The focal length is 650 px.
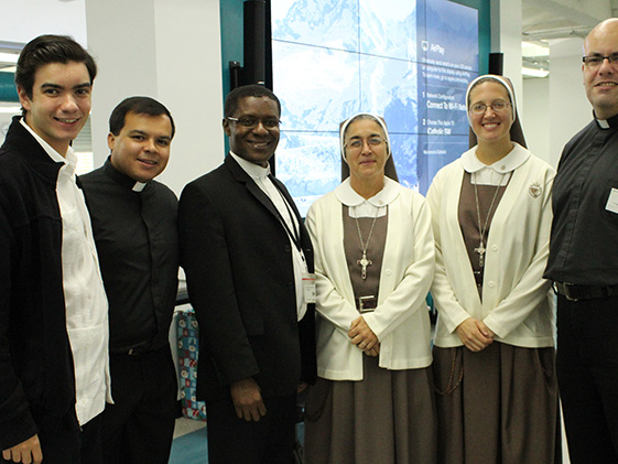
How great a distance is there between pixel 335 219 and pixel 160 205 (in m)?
0.69

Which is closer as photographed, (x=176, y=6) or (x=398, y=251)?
(x=398, y=251)

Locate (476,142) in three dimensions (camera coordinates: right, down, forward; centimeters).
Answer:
(72, -38, 273)

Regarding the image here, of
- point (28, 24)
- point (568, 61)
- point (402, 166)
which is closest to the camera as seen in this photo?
point (402, 166)

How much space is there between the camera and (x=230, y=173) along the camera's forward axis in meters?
2.26

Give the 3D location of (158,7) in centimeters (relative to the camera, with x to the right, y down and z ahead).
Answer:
(-84, -125, 366)

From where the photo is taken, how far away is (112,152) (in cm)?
217

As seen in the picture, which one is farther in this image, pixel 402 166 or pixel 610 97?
pixel 402 166

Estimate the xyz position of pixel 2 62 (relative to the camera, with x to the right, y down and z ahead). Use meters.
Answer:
(-5.35, -2.97, 11.63)

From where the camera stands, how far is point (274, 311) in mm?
2191

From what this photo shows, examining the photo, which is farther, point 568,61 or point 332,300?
point 568,61

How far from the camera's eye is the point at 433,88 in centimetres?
575

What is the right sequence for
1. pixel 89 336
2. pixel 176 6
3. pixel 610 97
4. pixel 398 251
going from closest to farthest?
pixel 89 336 → pixel 610 97 → pixel 398 251 → pixel 176 6

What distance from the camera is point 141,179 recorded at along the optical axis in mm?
2118

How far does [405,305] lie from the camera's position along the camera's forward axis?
2.39m

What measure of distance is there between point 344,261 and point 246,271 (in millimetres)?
460

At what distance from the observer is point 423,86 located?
5630 millimetres

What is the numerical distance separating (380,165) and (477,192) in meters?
0.40

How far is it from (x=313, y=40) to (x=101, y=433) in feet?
10.6

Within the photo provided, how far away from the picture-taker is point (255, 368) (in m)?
2.10

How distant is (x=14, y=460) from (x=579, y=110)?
10.8 meters

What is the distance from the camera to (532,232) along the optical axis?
7.95ft

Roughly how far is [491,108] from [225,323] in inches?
50.2
